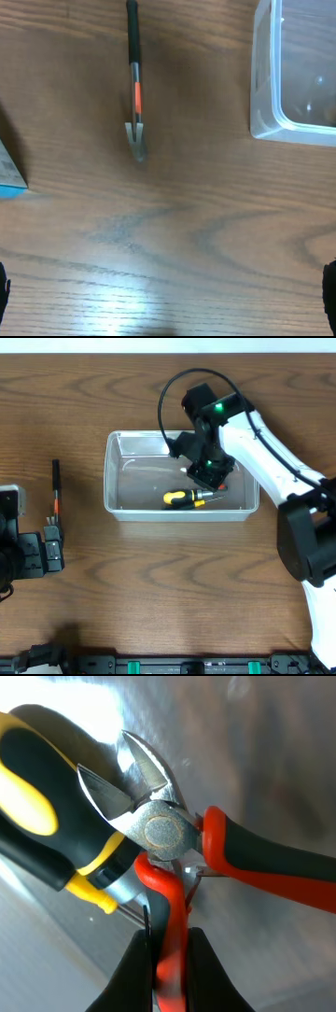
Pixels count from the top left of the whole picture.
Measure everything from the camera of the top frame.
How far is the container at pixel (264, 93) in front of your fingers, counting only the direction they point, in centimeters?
21.9 cm
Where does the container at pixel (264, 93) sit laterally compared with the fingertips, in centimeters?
Right 8.5 cm
